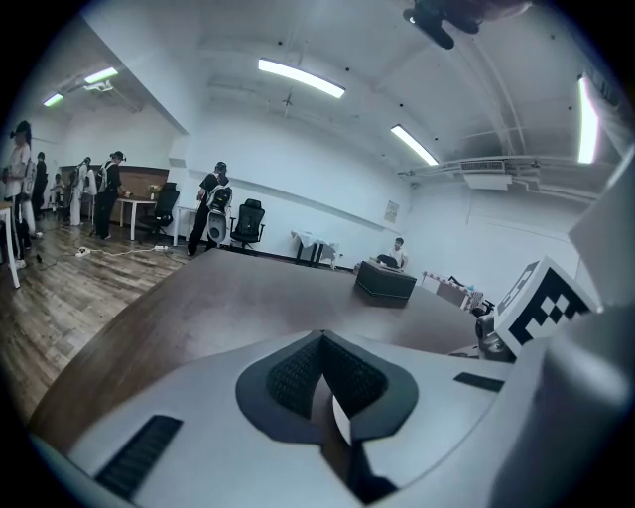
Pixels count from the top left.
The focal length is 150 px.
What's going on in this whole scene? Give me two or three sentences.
A wide-angle camera looks past a pale gripper with black textured fingers toward a brown table holding a dark box. Beyond it is a white room with bright ceiling lights, a wood-look floor, desks and black office chairs. Several people stand on the left, some wearing caps and backpack-like gear, and another person is on the far side of the table.

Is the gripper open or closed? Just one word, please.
Open

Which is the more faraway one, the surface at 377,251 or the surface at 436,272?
The surface at 377,251.

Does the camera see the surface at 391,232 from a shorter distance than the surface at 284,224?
No.

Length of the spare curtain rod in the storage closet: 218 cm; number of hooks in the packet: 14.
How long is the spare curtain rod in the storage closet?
The spare curtain rod is 218 cm long.

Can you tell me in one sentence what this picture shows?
A fisheye view over a gripper at a brown table, with a dark box on it and several people in a white-walled room behind.

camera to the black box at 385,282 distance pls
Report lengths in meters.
0.5 m.

